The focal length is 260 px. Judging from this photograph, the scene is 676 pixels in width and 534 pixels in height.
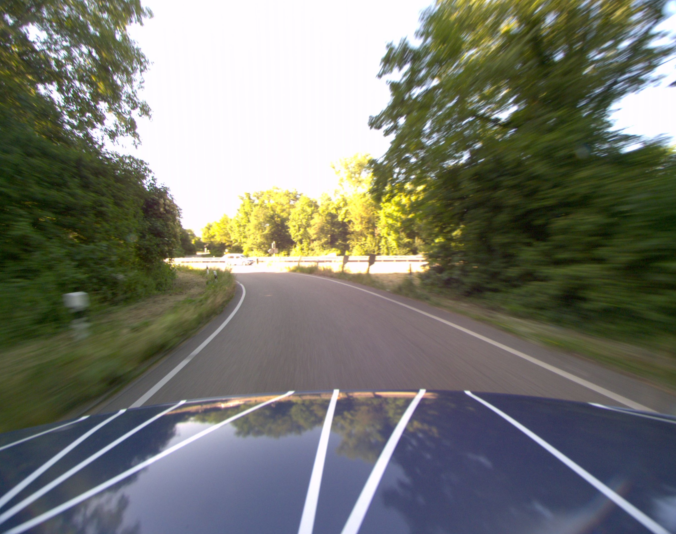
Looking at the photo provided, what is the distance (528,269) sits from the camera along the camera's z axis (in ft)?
19.2

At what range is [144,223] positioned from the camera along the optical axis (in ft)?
46.7

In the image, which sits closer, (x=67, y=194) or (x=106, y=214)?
(x=67, y=194)

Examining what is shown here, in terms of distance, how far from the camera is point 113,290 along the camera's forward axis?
9.12 m

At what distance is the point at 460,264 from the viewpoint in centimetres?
805

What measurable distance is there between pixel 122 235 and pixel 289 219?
68.4 metres

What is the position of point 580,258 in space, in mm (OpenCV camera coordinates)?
(4749, -167, 5032)

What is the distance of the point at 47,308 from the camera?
623cm

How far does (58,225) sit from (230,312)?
6052 mm

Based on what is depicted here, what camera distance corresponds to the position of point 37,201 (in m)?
7.41

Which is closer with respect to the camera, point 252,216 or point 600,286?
point 600,286

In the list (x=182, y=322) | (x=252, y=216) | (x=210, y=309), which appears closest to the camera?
(x=182, y=322)

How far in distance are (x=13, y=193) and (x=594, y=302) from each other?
14.0 metres

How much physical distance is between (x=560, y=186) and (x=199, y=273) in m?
27.1

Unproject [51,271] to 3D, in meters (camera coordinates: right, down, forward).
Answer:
(-7.93, 0.11, 7.01)

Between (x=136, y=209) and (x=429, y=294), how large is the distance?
48.6 feet

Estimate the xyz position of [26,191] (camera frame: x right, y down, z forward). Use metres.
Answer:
(-9.03, -2.18, 7.30)

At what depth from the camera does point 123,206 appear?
35.3ft

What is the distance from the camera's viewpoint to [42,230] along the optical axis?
24.8 ft

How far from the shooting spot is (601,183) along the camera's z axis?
5322mm

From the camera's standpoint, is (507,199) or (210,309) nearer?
(507,199)

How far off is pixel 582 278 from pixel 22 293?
39.9 ft

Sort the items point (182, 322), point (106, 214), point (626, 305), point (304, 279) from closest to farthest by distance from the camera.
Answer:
point (626, 305)
point (182, 322)
point (106, 214)
point (304, 279)
